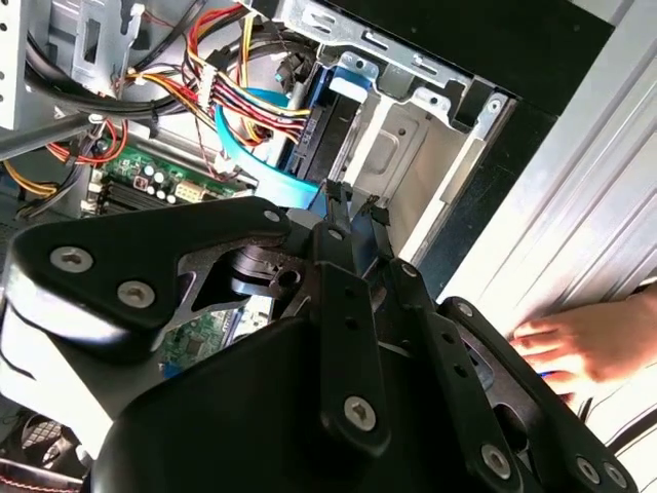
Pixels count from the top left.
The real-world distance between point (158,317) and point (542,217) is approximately 0.383 meters.
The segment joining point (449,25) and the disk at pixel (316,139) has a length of 0.073 meters.
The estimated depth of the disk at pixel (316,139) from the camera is 0.192 meters.
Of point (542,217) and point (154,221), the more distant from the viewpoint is point (542,217).
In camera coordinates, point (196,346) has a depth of 0.434 meters.
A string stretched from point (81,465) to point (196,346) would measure 0.141 meters.
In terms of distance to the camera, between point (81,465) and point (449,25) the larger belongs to point (81,465).
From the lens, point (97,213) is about 0.351 meters away.
